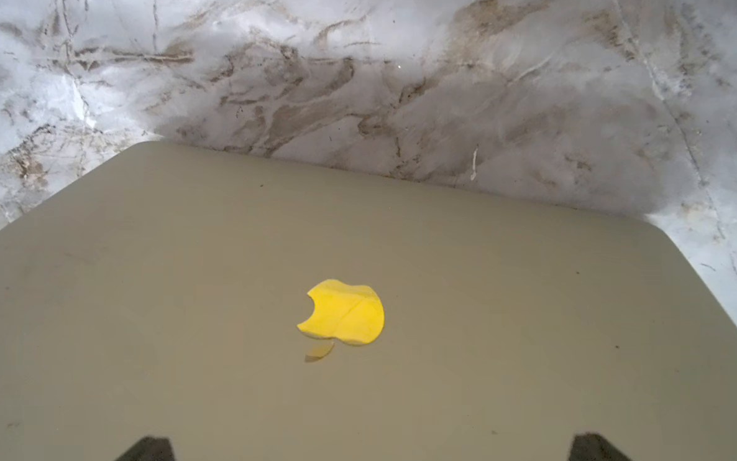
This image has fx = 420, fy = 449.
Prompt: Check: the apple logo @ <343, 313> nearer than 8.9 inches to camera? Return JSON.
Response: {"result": true}

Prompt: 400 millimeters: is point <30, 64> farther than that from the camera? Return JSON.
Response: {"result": false}

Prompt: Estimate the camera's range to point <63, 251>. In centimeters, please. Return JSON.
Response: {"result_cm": 16.4}

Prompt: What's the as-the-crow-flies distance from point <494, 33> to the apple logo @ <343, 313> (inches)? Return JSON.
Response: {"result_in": 6.7}

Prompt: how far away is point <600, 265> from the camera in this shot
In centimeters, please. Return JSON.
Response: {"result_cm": 19.1}

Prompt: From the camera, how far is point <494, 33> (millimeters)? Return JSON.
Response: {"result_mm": 228}

